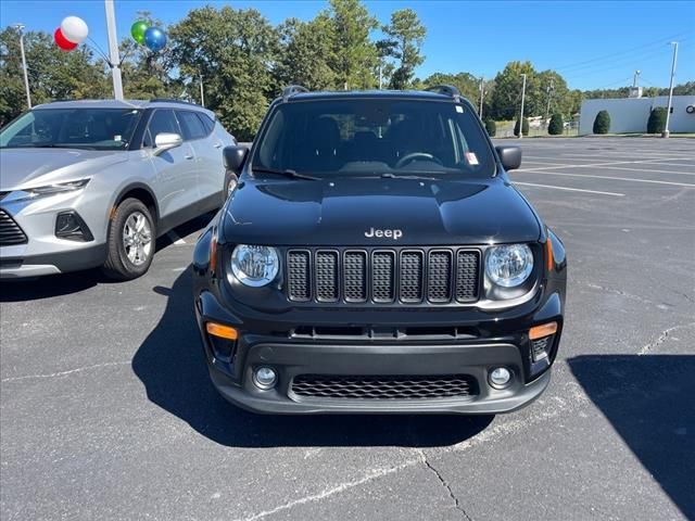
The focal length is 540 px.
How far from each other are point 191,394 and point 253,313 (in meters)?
1.24

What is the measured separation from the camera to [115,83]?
12.3m

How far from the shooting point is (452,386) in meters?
2.58

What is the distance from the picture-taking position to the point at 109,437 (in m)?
2.99

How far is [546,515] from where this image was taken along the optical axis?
2.39m

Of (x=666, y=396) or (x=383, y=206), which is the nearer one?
(x=383, y=206)

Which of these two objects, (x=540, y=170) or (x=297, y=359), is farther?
(x=540, y=170)

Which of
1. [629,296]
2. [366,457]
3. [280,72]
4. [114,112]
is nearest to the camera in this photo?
[366,457]

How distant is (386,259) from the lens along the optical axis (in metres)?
2.49

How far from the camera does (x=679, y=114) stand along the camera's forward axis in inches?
2265

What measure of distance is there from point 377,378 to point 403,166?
1.59 m

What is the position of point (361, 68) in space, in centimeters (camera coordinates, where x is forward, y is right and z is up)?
(6056, 151, 2130)

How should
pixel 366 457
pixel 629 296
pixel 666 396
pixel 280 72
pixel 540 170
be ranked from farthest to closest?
pixel 280 72, pixel 540 170, pixel 629 296, pixel 666 396, pixel 366 457

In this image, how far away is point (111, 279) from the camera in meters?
5.63

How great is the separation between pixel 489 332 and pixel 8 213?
4103 millimetres

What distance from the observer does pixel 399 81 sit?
240 ft

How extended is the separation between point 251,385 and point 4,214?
3251 mm

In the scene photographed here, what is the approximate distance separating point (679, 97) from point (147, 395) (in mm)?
67387

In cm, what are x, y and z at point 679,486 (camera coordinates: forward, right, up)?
(255, 155, -106)

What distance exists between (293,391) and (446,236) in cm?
102

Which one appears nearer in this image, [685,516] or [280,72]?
[685,516]

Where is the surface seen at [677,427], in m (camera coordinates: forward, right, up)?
(3.05, 1.85, -0.93)

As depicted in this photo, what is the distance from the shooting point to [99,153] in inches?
216
